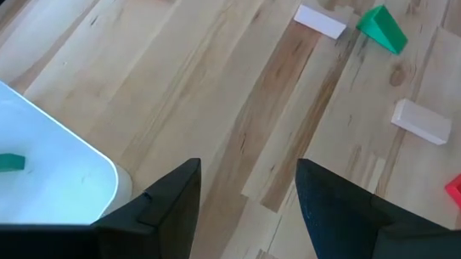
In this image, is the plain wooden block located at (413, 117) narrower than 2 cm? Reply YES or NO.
NO
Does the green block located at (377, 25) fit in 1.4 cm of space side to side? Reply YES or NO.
NO
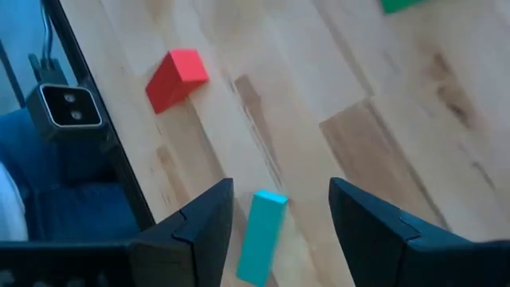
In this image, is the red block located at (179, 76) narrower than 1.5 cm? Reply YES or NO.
NO
